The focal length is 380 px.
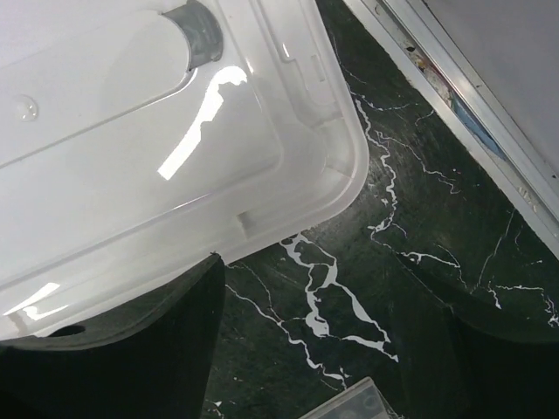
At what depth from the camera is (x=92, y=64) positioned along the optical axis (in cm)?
18.9

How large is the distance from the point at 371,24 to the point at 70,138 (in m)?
0.164

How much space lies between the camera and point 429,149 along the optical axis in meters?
0.214

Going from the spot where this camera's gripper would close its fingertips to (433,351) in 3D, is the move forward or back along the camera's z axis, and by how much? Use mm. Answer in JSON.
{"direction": "back", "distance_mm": 60}

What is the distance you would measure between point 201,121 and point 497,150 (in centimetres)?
17.6

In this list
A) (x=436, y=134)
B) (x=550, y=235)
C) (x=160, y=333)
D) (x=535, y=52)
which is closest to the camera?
(x=160, y=333)

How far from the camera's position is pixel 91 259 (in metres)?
0.216

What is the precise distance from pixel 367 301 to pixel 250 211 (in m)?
0.096

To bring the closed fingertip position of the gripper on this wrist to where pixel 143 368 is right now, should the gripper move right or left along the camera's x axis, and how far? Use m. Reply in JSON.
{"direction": "left", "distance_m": 0.032}

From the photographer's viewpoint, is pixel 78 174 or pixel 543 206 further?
pixel 543 206

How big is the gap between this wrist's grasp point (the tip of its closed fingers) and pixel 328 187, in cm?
7.2

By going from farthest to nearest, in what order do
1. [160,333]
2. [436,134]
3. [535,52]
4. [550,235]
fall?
[550,235] > [436,134] > [535,52] > [160,333]

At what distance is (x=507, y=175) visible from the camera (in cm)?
22.6

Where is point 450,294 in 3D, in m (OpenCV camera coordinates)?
(0.045, 0.022, 0.095)

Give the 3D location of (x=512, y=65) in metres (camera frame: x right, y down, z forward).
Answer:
(0.129, -0.080, 0.198)

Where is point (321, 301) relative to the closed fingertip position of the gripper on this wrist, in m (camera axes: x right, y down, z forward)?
(0.022, 0.039, 0.087)

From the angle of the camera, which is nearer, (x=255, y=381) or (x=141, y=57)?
(x=141, y=57)

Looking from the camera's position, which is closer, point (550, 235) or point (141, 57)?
point (141, 57)

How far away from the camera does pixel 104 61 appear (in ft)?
0.619

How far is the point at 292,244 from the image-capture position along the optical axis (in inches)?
8.85

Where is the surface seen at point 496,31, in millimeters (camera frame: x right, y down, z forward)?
(114, -93, 189)

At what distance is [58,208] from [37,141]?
35 millimetres

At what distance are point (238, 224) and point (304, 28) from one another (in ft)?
0.355

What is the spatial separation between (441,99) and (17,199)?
234 mm

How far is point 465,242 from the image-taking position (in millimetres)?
232

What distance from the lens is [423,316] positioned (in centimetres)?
9.6

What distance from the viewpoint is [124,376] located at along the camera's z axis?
0.070 meters
